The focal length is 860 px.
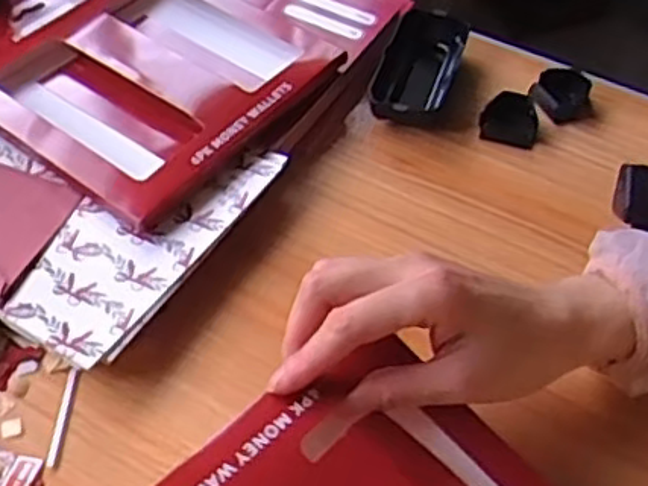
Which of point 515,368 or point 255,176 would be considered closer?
point 515,368

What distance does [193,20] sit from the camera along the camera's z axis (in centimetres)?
62.6

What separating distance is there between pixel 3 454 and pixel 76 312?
0.267 ft

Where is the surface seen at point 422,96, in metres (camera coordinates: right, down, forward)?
(0.077, -0.114, 0.666)

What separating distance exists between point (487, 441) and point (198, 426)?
0.154 meters

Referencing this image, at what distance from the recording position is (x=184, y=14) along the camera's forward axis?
2.063 feet

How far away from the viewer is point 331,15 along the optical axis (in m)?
0.642

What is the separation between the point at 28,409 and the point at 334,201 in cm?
22.3

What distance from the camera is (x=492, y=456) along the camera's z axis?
0.390 m

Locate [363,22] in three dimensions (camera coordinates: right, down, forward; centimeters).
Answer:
(2.9, -16.5, 63.7)

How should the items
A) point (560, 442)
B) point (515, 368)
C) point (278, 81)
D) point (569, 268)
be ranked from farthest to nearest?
point (278, 81), point (569, 268), point (560, 442), point (515, 368)

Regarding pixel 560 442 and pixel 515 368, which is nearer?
pixel 515 368

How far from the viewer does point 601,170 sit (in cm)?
56.8

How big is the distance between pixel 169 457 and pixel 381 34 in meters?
0.345

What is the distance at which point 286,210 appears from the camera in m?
0.553

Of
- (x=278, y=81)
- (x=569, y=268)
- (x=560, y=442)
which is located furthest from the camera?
(x=278, y=81)

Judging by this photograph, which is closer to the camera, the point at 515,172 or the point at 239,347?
the point at 239,347

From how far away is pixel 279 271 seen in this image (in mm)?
520

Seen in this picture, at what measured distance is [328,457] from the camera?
14.55 inches

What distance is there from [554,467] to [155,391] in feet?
0.704

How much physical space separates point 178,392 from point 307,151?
19.0 cm

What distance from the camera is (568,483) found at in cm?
43.0

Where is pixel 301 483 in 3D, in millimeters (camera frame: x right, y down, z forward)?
(-10, 102, 363)
